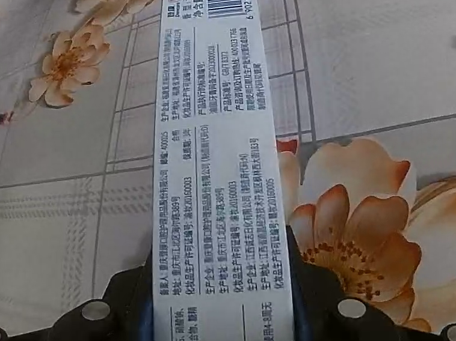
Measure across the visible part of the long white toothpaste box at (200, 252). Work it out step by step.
Physical size ≈ 3.3 cm
Opposite edges: (152, 254), (288, 249)
Size in pixels = √((288 - 152)² + (254 - 249)²) = 136 px
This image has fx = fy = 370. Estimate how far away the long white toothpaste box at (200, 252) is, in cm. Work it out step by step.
Distance from the camera = focal length · physical size / size in pixels = 370 · 3.3 / 136 = 9.0 cm
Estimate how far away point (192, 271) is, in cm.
8.5
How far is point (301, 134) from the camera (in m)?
0.14
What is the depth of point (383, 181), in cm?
12.0
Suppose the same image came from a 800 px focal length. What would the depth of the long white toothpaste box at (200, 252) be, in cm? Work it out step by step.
Distance from the camera = focal length · physical size / size in pixels = 800 · 3.3 / 136 = 19.4 cm
